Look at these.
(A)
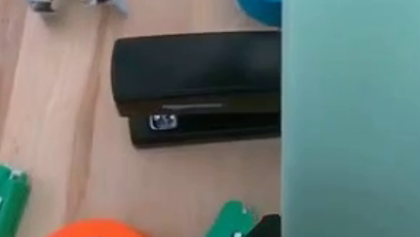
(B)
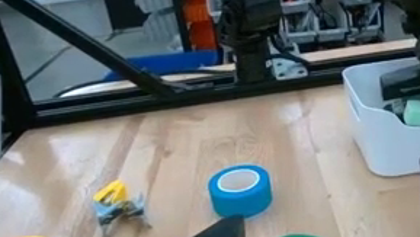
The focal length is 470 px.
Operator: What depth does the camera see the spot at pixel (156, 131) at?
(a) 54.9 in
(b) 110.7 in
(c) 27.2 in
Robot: (c) 27.2 in
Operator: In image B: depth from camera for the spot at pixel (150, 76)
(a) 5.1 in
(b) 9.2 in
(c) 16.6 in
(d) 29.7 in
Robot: (d) 29.7 in
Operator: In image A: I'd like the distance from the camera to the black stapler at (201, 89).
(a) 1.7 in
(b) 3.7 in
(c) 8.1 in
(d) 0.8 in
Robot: (c) 8.1 in
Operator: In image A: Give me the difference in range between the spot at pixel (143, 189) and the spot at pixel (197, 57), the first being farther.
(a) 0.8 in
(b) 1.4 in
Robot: (b) 1.4 in
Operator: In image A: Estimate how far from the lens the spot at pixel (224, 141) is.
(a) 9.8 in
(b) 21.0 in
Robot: (a) 9.8 in
